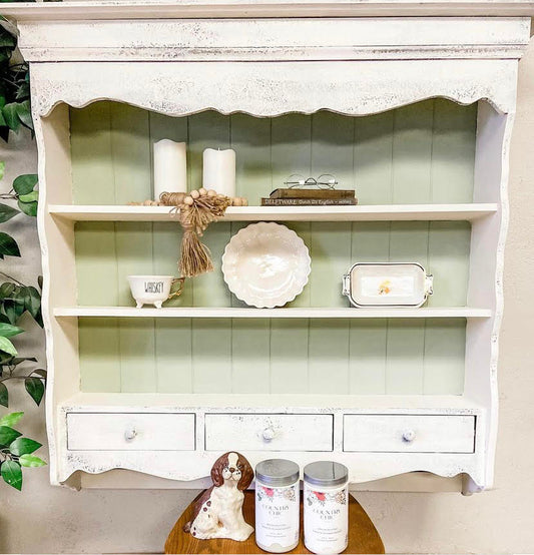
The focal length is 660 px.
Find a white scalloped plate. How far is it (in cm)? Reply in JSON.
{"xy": [265, 264], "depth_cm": 157.1}
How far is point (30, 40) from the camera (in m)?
1.387
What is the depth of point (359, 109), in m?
1.399
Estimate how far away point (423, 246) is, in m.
1.576
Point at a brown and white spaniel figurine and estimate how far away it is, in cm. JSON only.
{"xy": [223, 501], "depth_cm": 137.8}
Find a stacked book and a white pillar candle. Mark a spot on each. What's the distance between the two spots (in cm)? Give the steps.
Stacked book: at (310, 197), depth ≈ 145.5 cm
White pillar candle: at (169, 167), depth ≈ 150.6 cm
Gap in the image plane ≈ 32.7 cm
Depth gap = 150.6 - 145.5 = 5.1 cm
Total distance = √(gap in the image plane² + depth gap²) = √(32.7² + 5.1²) = 33.1 cm
